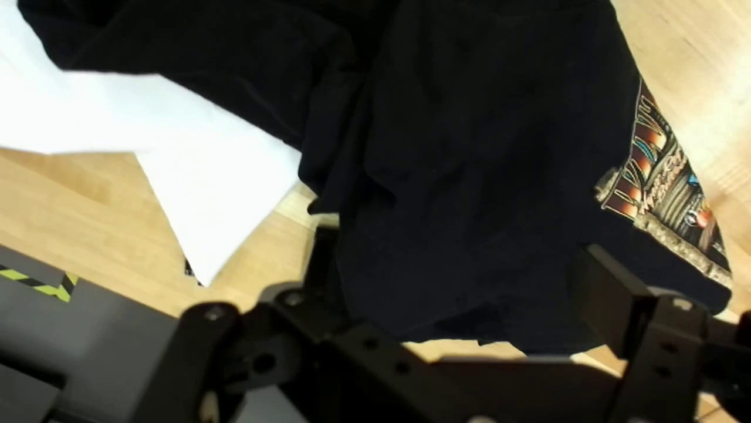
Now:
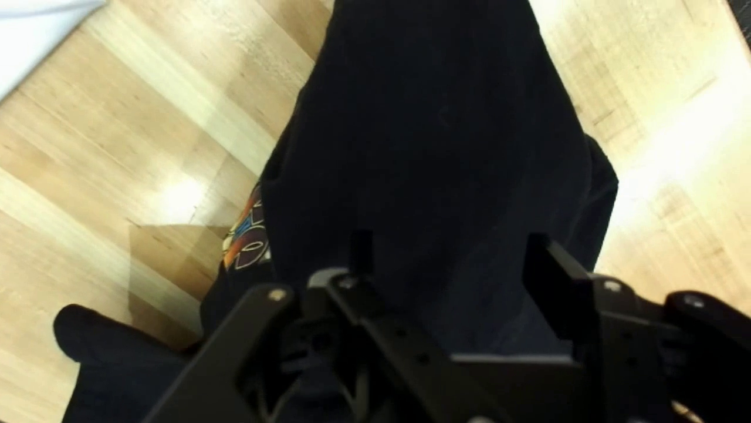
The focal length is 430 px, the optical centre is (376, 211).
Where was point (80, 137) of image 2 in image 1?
hidden
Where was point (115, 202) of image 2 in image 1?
hidden
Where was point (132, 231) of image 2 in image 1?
hidden
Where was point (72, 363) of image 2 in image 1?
hidden
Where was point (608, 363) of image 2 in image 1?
on the gripper
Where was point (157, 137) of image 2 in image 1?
hidden
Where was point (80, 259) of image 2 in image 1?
hidden
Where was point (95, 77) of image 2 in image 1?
hidden
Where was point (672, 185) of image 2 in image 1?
out of view
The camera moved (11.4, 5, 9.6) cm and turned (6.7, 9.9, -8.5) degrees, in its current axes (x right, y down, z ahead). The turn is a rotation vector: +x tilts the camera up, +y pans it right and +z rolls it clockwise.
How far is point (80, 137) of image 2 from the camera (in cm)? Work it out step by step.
Match in image 1: hidden, so can't triangulate
Depth by eye ≈ 25.9 cm
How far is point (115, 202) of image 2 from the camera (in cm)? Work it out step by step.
Match in image 1: hidden, so can't triangulate
Depth by eye ≈ 27.9 cm
